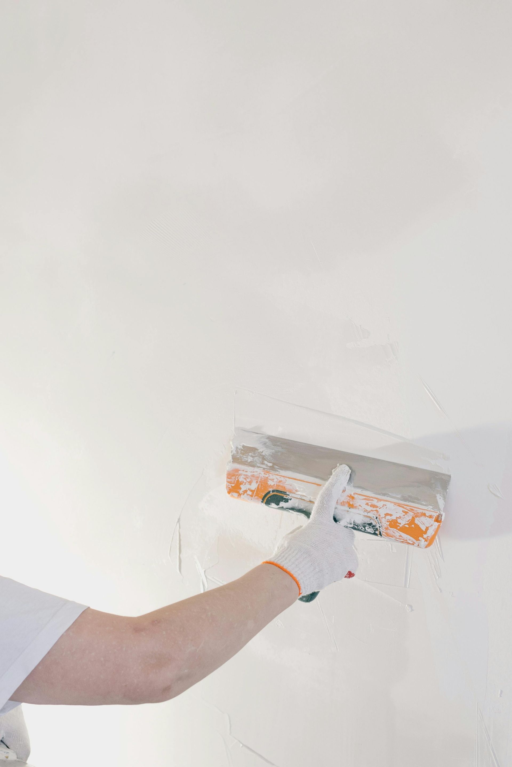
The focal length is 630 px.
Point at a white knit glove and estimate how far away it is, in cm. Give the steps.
Location: (319, 542)
Opposite edges: (302, 594), (345, 466)
Apparent span = sqrt((345 - 302)^2 + (594 - 466)^2) = 135 px
Actual span ≈ 20.1 cm
Distance from the camera = focal length * actual span / apparent span = 630 * 20.1 / 135 = 93.8 cm
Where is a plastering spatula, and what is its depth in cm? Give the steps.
Location: (364, 498)
Opposite edges: (231, 458), (442, 511)
Apparent span = sqrt((442 - 231)^2 + (511 - 458)^2) = 218 px
Actual span ≈ 33.9 cm
Distance from the camera = focal length * actual span / apparent span = 630 * 33.9 / 218 = 98.0 cm
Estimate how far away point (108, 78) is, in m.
1.111
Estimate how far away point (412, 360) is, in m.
0.928
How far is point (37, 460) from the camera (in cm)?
136.5
